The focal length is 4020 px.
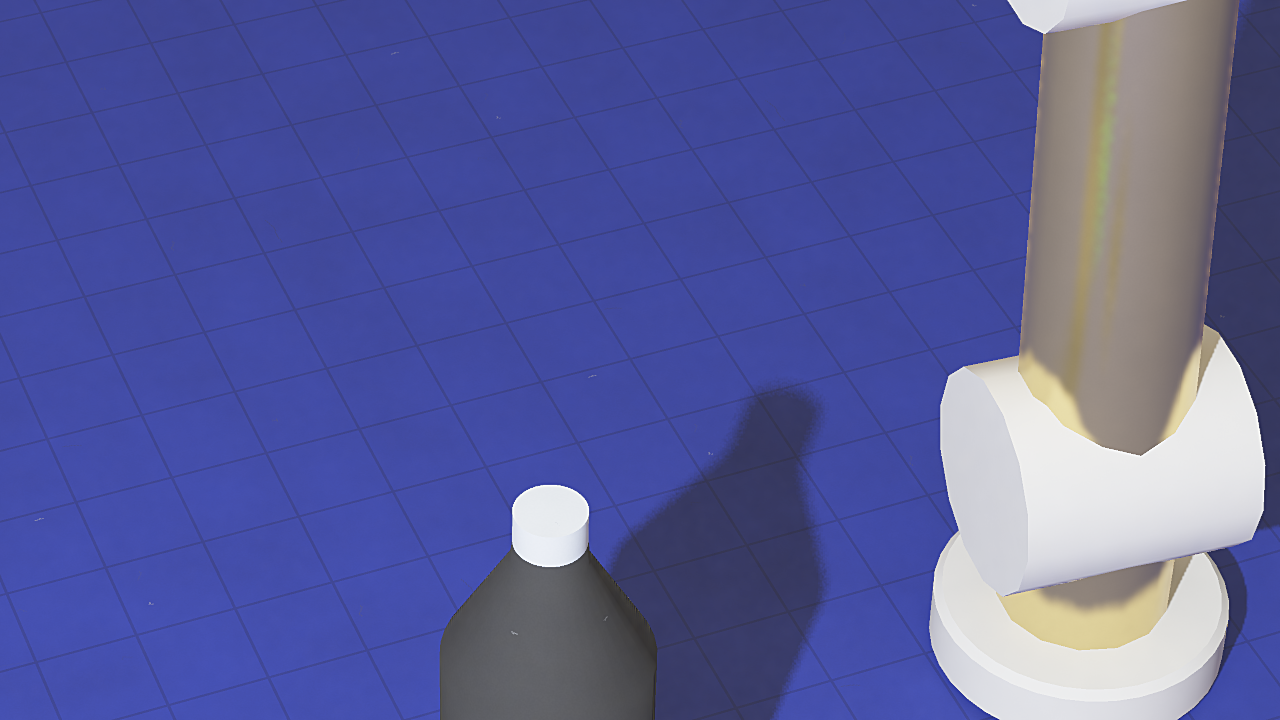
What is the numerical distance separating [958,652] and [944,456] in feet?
0.307

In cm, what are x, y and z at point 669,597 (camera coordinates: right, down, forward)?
(1.4, 11.7, 197.7)

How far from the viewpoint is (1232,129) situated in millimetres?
2270

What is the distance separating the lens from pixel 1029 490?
181.7cm

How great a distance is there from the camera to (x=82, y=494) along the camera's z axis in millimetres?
2022

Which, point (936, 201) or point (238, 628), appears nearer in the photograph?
point (238, 628)

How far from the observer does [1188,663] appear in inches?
74.96

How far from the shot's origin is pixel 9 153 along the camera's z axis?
2225 millimetres

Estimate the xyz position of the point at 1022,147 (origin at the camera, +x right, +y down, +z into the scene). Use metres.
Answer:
(0.214, -0.119, 2.253)

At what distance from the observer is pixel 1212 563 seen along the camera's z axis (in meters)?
1.957

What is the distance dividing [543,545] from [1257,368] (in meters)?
0.666

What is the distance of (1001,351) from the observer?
2.122 metres

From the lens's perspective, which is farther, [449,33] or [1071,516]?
[449,33]

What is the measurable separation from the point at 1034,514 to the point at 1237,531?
111mm

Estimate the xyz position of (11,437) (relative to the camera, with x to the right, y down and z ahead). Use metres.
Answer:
(-0.321, 0.040, 2.052)

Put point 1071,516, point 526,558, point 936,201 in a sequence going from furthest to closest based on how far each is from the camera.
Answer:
point 936,201 > point 1071,516 > point 526,558

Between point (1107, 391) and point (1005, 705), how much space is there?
18.4 centimetres

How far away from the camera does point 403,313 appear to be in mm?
2132

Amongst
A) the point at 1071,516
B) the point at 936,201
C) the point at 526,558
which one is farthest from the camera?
the point at 936,201

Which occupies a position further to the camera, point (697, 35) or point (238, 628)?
point (697, 35)

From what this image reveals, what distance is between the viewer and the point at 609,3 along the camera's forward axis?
234.4cm

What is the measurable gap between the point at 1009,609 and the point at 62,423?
1.641ft
